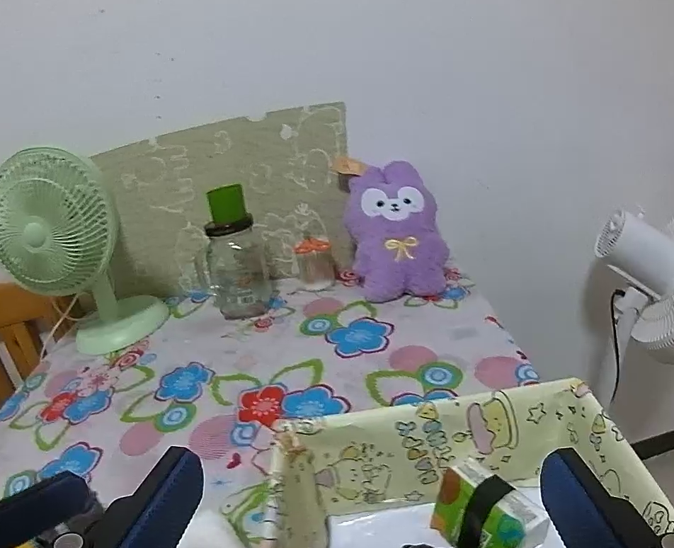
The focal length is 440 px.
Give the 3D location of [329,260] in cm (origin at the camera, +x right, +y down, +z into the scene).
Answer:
(-1.2, -2.2, 68.3)

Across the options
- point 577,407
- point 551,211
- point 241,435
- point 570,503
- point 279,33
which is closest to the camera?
point 570,503

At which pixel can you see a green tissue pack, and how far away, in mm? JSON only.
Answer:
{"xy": [488, 519], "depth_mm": 209}

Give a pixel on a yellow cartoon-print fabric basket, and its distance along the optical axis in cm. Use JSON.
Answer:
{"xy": [445, 427], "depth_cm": 25.0}

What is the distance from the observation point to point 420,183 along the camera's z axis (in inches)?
26.29

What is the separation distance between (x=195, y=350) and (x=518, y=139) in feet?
2.04

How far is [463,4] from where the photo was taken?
1.990 feet

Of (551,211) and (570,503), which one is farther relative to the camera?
(551,211)

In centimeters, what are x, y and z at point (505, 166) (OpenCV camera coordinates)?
(28.8, -19.4, 70.7)

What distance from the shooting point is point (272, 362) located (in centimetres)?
51.3

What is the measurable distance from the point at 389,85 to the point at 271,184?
253mm

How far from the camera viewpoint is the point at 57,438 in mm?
414

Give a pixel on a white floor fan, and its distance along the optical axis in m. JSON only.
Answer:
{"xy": [672, 285], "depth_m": 0.565}

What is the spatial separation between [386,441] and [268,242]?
54.5 centimetres

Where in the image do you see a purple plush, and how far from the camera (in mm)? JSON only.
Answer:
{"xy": [399, 236], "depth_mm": 613}

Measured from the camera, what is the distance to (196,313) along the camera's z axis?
2.248 feet

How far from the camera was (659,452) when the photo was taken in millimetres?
1003

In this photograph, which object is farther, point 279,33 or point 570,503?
point 279,33

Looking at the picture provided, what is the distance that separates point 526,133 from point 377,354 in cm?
48.3

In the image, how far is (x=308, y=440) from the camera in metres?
0.25

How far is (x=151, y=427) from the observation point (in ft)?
1.37
